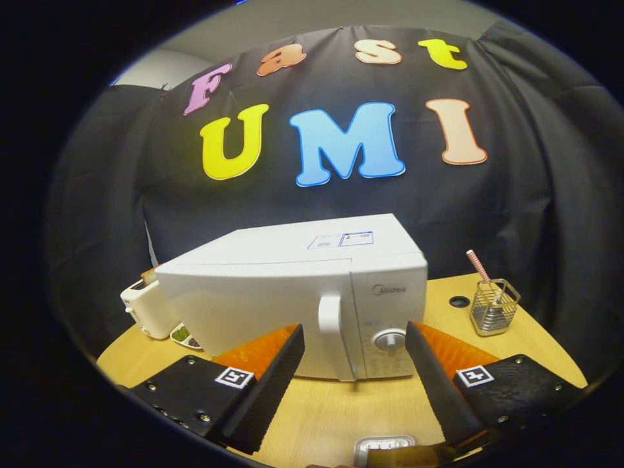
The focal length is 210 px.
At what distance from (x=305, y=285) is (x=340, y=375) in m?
0.155

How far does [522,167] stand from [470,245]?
0.387 metres

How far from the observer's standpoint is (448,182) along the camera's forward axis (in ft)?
1.797

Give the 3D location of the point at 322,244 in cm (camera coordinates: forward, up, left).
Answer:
(28.6, -1.5, -1.3)

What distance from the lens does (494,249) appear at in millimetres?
541

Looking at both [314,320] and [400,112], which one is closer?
[314,320]

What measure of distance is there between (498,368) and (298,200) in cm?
68.5

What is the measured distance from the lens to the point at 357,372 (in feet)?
0.802

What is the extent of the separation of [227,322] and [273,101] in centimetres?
79.8

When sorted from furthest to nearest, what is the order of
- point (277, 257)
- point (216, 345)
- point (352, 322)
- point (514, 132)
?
point (514, 132), point (216, 345), point (277, 257), point (352, 322)

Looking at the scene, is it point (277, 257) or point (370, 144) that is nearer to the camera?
point (277, 257)

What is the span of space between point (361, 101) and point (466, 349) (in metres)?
0.762

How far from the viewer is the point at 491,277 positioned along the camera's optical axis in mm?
559

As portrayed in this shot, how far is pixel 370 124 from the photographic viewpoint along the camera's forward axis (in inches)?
22.63

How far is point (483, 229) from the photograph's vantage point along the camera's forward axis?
54.1 cm

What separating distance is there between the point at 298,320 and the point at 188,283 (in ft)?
0.557

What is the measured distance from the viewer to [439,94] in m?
0.482

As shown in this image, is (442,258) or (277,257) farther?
(442,258)

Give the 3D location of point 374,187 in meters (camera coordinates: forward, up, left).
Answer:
(0.618, 0.166, -0.187)

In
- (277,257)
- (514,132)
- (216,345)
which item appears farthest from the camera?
(514,132)

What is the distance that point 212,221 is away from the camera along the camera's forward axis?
0.792m

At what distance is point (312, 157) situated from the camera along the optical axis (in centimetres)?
64.6

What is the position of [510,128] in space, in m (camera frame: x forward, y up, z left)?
(0.394, 0.447, -0.642)
